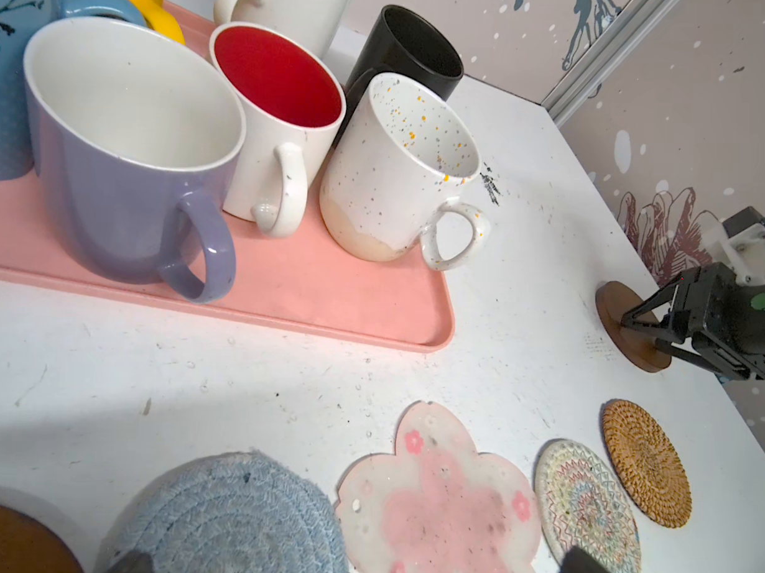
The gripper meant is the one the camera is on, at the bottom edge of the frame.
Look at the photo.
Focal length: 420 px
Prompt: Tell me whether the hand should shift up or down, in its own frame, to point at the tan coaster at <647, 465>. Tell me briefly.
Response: Move down.

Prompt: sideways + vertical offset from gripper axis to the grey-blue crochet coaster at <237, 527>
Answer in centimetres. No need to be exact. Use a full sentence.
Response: It's 5cm to the left and 8cm down in the gripper's frame.

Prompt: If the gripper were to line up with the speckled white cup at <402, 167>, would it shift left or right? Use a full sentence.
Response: The speckled white cup at <402, 167> lies to the gripper's right.

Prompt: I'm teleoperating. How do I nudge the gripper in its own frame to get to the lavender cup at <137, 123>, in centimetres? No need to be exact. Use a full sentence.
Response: The gripper should go 11cm to the left, 8cm up and 19cm forward.

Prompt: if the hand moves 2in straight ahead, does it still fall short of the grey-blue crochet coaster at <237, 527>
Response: yes

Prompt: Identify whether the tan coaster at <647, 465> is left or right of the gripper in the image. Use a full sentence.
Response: To grasp the tan coaster at <647, 465>, the jaws have to slide right.

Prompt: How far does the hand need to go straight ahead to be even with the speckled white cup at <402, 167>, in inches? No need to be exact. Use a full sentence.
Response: The fingertips would draw level with the speckled white cup at <402, 167> after a forward move of 8in.

